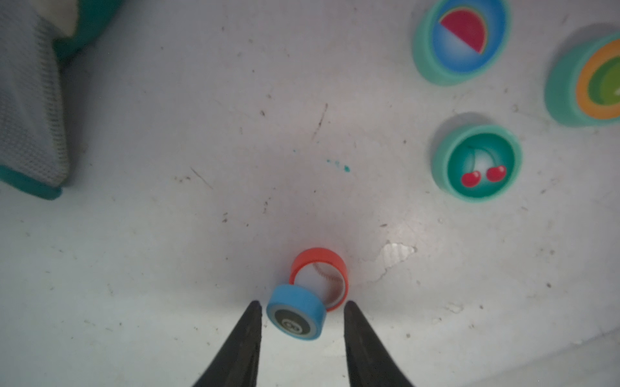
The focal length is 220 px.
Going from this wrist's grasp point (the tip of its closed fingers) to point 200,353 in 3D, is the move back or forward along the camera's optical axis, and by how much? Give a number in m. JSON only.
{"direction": "forward", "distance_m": 0.024}

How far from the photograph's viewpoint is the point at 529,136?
79 millimetres

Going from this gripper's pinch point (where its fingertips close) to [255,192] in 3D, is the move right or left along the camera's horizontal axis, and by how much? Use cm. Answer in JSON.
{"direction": "left", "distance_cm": 2.1}

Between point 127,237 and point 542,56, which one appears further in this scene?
point 127,237

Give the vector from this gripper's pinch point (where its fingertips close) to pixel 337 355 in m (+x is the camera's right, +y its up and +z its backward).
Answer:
(0.016, -0.029, -0.016)

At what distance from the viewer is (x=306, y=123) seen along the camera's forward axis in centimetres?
8.5

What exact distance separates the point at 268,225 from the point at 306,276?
0.086 ft

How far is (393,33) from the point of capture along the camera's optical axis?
0.075m

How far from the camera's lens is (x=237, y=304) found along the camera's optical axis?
0.109m

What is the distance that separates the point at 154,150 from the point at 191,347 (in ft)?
0.326

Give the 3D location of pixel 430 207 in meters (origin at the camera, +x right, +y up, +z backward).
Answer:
(0.051, -0.006, -0.089)

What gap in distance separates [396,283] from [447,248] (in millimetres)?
26

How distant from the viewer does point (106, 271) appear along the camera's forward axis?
11.1 centimetres

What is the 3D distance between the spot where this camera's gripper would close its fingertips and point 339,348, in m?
0.034

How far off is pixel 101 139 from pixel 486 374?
0.206m

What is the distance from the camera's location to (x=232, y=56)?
8.1cm

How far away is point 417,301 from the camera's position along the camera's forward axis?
0.100 metres

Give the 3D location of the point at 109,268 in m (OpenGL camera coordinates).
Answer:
(-0.099, -0.037, -0.110)

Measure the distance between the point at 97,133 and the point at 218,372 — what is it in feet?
0.330

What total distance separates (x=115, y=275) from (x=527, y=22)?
0.645ft

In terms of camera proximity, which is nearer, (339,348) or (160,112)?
(160,112)

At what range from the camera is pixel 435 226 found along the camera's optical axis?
90mm

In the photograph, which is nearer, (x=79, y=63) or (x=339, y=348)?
(x=79, y=63)

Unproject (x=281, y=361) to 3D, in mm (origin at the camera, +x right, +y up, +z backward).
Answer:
(-12, -85, -115)

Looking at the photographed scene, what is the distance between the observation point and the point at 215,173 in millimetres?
93
